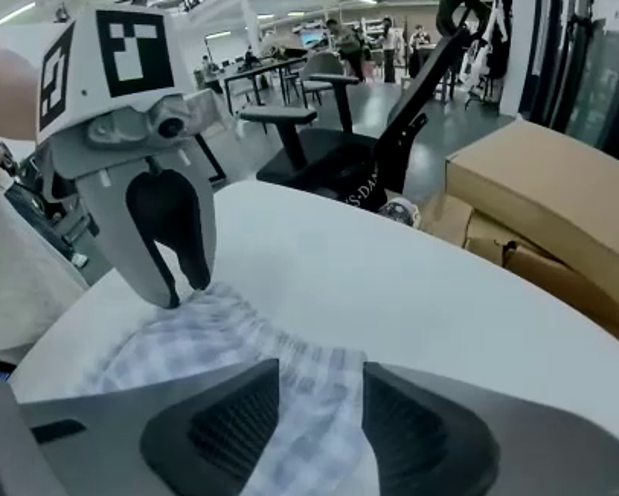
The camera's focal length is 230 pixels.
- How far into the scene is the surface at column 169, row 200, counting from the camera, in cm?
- Looking through the camera, the surface at column 169, row 200 is about 17 centimetres away.
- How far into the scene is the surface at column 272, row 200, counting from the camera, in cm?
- Looking through the camera, the surface at column 272, row 200 is about 29 centimetres away.
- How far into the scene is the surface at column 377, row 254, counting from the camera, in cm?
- Looking through the camera, the surface at column 377, row 254 is about 20 centimetres away.
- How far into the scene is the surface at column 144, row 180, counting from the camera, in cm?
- Looking through the camera, the surface at column 144, row 180 is about 14 centimetres away.
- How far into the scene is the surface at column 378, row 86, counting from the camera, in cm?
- Looking through the camera, the surface at column 378, row 86 is about 344 centimetres away.
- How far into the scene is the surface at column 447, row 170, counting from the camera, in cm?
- Looking through the camera, the surface at column 447, row 170 is about 24 centimetres away.
